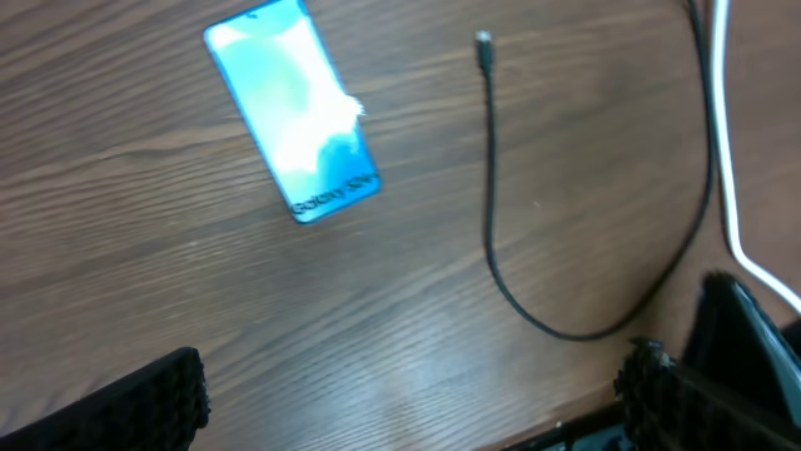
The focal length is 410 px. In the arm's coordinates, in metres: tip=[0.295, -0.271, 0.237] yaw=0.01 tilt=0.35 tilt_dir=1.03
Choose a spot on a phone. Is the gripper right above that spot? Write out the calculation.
Phone: pixel (298, 110)
Going straight down, the gripper lands at: (344, 220)
Offset right in the image ≈ -0.034 m
Offset up in the image ≈ 0.085 m
Image right, in the arm's axes = (cos(yaw), sin(yaw)) = (cos(0.01), sin(0.01)) = (1.000, 0.010)
Image up, in the arm's axes = (-sin(yaw), cos(yaw)) = (-0.010, 1.000)
Move = offset right × image right + offset up × image up = -0.034 × (1.000, 0.010) + 0.085 × (-0.010, 1.000) = (-0.035, 0.085) m
Target = tip + move = (0.295, -0.271) + (-0.035, 0.085) = (0.260, -0.186) m
Length of the move = √((-0.035)² + 0.085²) = 0.092 m
Lined up (within 0.02 m)? 0.092 ≥ 0.02, so no
